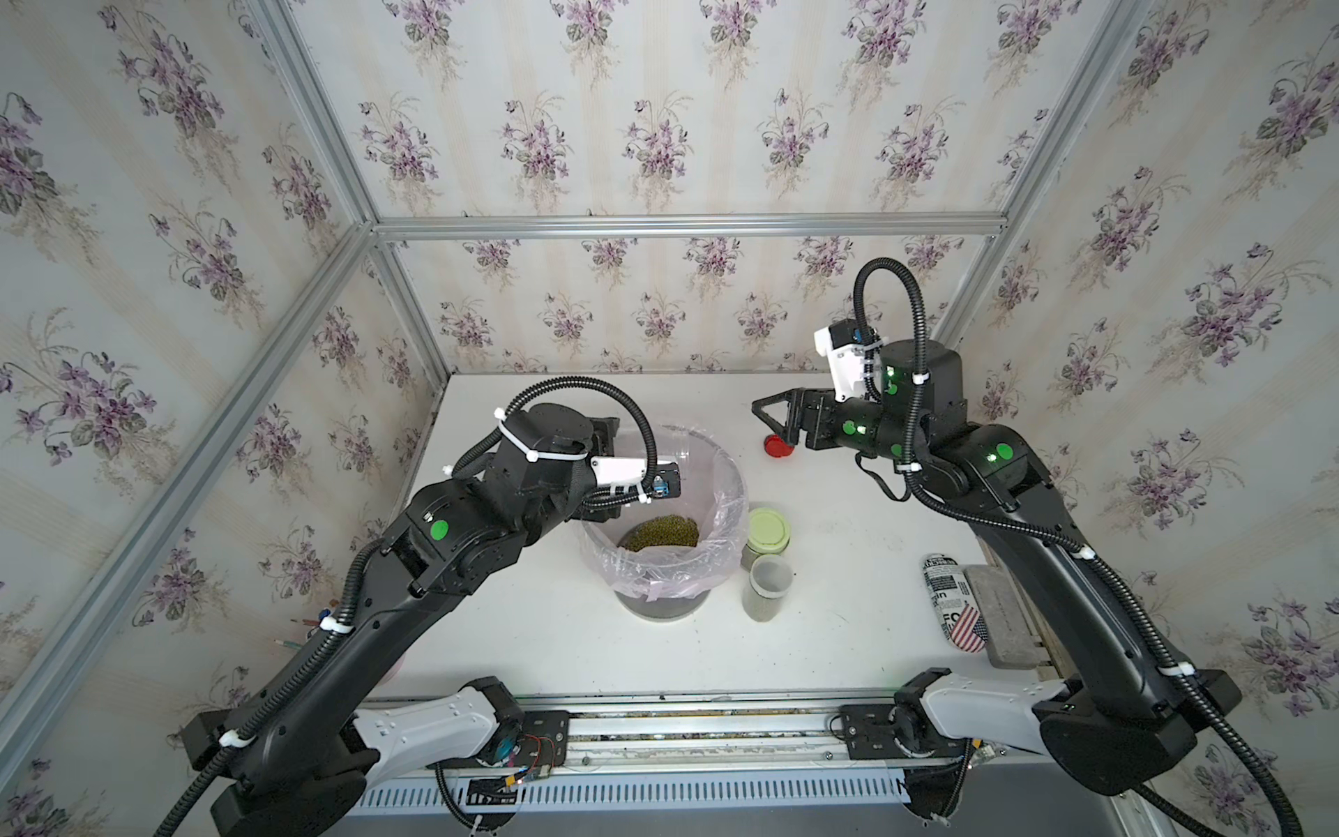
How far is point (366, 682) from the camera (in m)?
0.39
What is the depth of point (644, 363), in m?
1.25
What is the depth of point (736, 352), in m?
1.23
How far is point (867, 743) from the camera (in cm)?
73.8
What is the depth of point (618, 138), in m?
0.88
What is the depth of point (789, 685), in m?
0.80
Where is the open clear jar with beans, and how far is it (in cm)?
(762, 598), 78.6 cm
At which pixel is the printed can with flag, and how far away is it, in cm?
(952, 598), 85.2 cm
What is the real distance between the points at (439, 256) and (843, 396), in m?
0.86
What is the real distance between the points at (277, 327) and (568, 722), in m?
0.72
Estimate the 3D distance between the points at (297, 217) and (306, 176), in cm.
7.5
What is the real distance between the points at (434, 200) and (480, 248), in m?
0.11
